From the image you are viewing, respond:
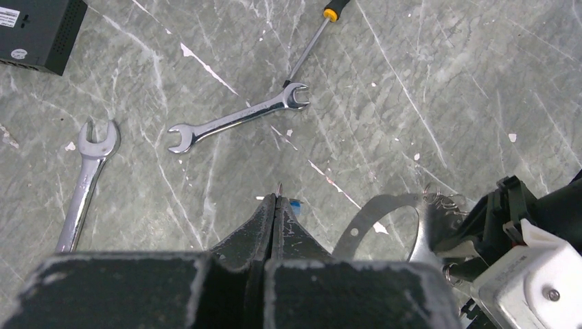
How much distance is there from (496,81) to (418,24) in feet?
0.362

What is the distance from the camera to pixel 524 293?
134mm

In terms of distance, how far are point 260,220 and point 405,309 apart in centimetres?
8.0

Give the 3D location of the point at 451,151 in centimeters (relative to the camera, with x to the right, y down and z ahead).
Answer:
(17.6, -1.7, 32.1)

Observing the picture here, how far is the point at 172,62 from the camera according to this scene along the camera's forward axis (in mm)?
357

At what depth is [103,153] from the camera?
1.105 ft

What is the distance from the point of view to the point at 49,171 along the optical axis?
0.343 metres

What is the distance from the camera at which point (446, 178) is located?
0.317m

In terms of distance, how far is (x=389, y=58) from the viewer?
343 millimetres

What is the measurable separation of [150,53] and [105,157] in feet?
0.452

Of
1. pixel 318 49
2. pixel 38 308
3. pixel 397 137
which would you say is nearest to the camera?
pixel 38 308

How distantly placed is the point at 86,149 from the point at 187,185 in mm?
127

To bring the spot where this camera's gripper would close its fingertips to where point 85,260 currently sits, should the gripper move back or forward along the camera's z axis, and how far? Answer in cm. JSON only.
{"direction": "back", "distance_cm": 11.5}

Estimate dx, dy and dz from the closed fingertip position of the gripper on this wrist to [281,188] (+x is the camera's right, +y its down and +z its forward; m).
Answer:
(-0.004, 0.006, 0.175)

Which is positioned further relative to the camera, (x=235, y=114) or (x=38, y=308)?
(x=235, y=114)

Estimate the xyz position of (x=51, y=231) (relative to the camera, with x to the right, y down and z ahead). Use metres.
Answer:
(-0.270, 0.074, 0.331)

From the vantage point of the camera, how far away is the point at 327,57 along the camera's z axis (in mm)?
347

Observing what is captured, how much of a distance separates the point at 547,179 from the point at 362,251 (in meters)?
0.212

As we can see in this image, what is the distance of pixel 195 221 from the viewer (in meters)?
0.325

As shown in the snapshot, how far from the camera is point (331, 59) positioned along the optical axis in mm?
346

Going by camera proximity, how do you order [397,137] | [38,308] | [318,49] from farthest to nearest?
1. [318,49]
2. [397,137]
3. [38,308]

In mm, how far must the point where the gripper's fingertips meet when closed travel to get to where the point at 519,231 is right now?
150

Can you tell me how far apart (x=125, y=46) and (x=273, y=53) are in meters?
0.186

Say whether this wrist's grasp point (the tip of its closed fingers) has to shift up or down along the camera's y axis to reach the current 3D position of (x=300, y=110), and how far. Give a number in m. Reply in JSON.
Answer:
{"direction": "up", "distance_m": 0.082}

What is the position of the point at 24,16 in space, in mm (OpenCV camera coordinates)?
(-318, -179, 351)

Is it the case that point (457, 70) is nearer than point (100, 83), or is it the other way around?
point (457, 70)

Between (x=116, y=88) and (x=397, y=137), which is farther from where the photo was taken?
(x=116, y=88)
